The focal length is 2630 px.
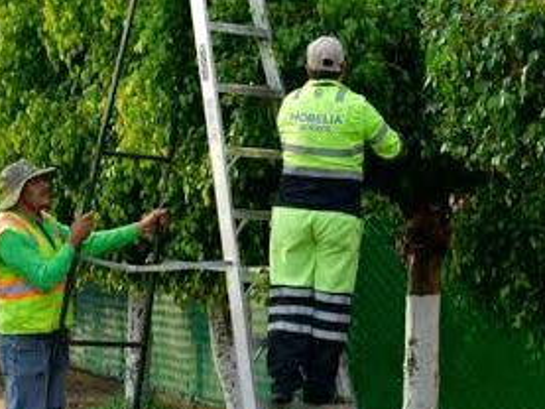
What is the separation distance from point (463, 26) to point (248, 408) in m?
1.93

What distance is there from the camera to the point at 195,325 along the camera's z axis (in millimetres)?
23527

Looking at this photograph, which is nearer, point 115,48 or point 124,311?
point 115,48

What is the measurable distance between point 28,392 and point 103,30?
2.91m

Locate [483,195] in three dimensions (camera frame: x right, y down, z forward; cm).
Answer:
(116, -5, 1451)

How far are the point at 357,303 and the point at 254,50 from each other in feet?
21.6

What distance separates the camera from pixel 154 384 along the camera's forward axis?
25.0m

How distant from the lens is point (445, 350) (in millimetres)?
20121

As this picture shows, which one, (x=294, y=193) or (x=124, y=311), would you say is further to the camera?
(x=124, y=311)

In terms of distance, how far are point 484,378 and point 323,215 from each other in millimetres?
8576

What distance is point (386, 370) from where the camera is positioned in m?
19.8

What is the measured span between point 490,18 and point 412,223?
126 inches

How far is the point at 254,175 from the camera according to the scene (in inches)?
536

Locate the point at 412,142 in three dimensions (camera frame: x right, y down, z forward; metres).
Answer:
(0.72, -0.32, 13.55)

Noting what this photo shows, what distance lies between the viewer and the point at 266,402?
1222 cm

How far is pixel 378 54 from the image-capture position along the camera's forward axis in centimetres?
1325

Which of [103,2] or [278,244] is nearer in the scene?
[278,244]

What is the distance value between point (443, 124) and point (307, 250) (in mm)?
1001

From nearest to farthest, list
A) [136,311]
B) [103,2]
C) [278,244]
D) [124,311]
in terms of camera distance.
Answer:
[278,244] < [103,2] < [136,311] < [124,311]

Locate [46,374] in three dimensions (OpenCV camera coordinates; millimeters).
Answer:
(-1132, 851, 13149)

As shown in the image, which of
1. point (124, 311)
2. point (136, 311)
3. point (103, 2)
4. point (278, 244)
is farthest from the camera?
point (124, 311)

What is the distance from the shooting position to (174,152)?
13.6m

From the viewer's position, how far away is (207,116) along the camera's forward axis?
1224 centimetres
